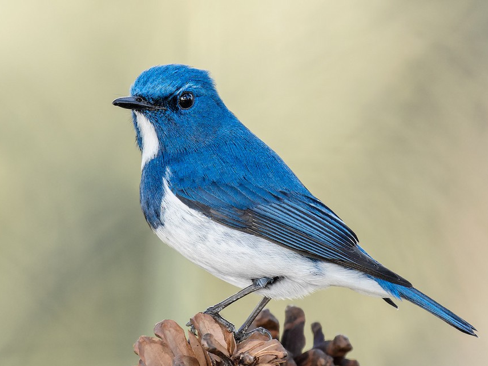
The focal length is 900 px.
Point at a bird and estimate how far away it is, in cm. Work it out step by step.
Pixel: (244, 203)
Endpoints: (115, 99), (474, 335)
Size in pixels = √((474 - 115)² + (335 - 99)²) = 430 px
Real size ≈ 10.9 cm
Distance from the camera = focal length · real size / size in pixels = 900 · 10.9 / 430 = 22.8 cm
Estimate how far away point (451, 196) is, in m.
0.243
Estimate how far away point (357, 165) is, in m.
0.243
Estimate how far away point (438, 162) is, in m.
0.245
